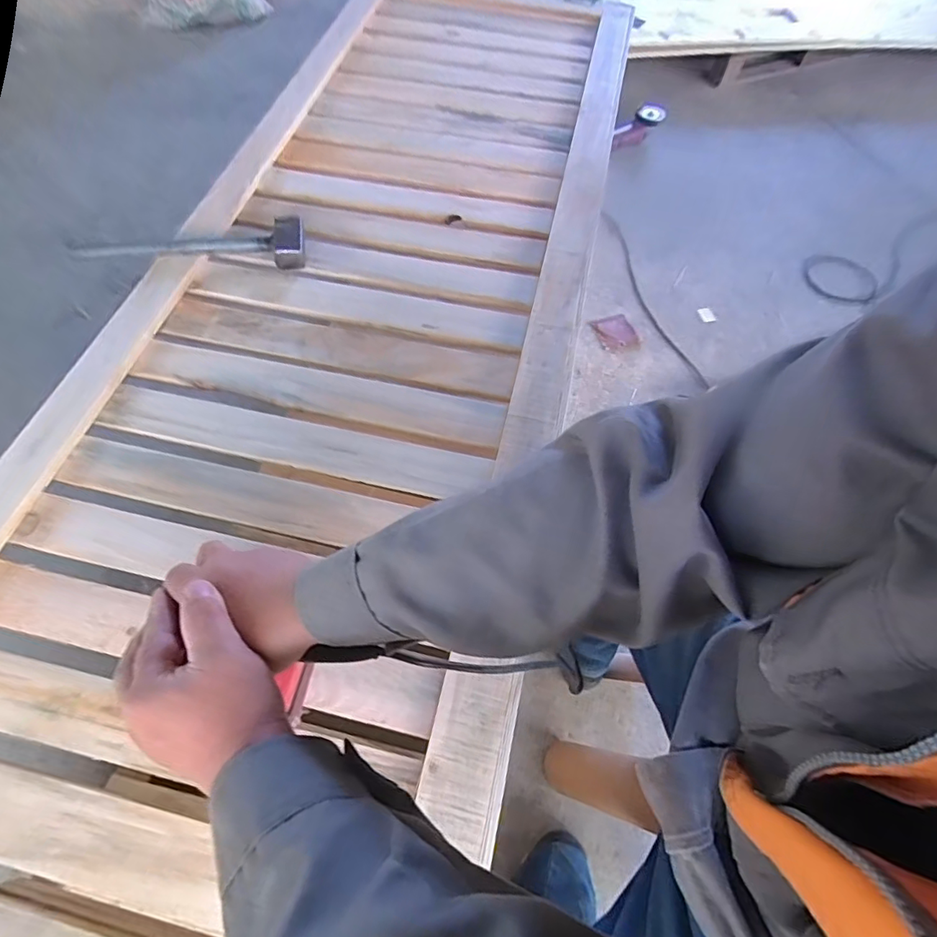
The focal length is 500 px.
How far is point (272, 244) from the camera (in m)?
0.681
